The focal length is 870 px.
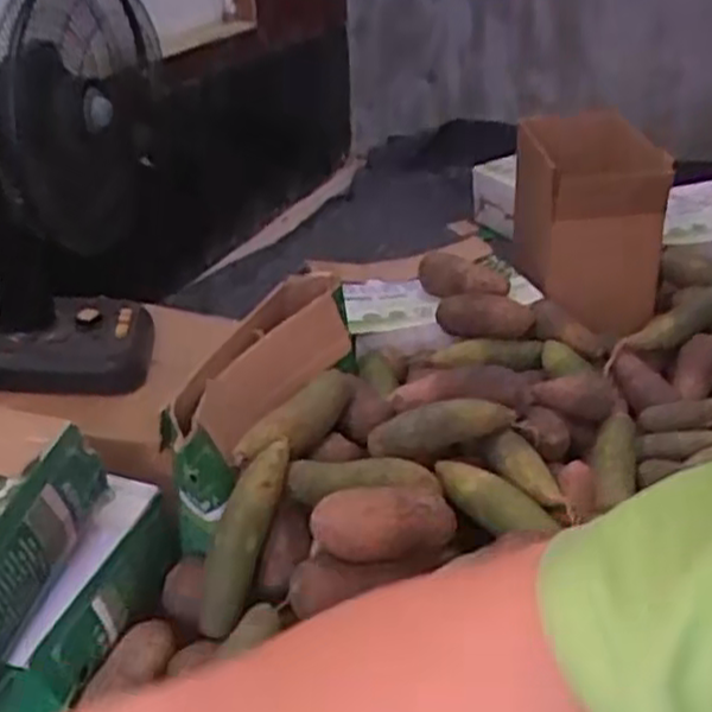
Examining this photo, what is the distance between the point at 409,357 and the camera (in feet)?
4.72

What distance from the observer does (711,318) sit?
1419 millimetres

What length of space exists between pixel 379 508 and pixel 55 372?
0.57 metres

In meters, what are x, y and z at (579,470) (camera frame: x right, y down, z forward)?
(0.268, 0.137, 1.045)

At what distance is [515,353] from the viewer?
1424mm

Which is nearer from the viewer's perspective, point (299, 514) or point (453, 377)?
point (299, 514)

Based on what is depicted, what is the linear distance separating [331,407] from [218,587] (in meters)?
0.26

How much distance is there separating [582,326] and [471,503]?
2.150 feet

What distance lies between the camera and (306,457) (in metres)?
1.04

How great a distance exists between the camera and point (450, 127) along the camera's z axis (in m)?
2.38

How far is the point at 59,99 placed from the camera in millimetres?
988

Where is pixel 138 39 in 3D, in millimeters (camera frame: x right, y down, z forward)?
(-292, -424, 1157)

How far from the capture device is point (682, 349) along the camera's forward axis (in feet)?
4.58

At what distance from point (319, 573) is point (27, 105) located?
0.59 metres

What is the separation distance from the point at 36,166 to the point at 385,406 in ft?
1.68

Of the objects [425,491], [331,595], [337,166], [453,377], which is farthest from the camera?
[337,166]

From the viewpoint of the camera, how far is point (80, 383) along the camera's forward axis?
4.044 ft

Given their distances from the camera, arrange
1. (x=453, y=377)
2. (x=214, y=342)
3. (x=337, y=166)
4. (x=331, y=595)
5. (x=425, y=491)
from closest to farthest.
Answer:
(x=331, y=595), (x=425, y=491), (x=453, y=377), (x=214, y=342), (x=337, y=166)

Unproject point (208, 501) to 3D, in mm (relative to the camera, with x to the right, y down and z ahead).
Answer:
(-166, 164, 977)

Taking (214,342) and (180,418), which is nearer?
(180,418)

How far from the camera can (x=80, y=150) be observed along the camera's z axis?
1.03 meters

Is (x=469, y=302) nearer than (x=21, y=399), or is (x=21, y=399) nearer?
(x=21, y=399)

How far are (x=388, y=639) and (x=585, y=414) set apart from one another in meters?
1.00
